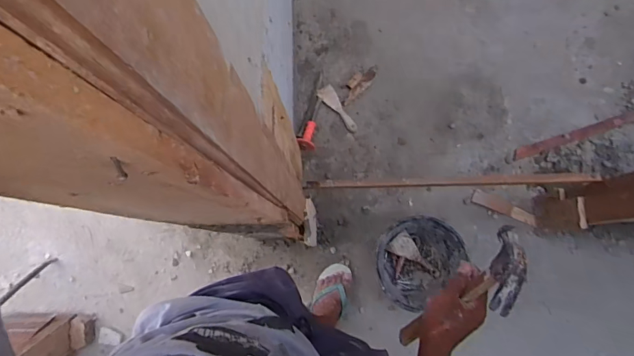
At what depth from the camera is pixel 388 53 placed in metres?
1.631

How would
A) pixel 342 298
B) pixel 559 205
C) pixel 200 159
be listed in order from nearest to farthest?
pixel 200 159 → pixel 559 205 → pixel 342 298

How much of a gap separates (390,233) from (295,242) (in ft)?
1.099

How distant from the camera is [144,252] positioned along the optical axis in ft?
4.937

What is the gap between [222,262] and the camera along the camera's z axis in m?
1.497

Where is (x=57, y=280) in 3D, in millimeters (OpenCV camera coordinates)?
(-917, 362, 1503)

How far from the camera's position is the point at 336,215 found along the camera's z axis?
5.012ft

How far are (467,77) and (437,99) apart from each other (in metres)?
0.133

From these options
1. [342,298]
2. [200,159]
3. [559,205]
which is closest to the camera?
[200,159]

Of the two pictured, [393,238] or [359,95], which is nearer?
[393,238]

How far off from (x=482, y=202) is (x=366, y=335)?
60.9 centimetres

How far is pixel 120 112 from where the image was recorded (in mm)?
188

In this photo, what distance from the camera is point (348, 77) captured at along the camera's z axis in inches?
63.22

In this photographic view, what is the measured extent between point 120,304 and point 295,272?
628 mm

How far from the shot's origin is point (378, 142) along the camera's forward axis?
155.3 centimetres

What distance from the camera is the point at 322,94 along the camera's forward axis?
62.63 inches

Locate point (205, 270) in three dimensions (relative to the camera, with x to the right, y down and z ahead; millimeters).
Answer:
(-390, 325, 1491)

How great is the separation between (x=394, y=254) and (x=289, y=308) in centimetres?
67.9

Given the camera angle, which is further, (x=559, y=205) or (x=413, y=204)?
(x=413, y=204)

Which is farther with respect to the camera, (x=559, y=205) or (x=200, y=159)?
(x=559, y=205)

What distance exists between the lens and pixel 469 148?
1.529 metres

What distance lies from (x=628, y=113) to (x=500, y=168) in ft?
1.760

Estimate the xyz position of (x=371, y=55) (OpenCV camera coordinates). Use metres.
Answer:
(0.209, -0.472, 1.633)
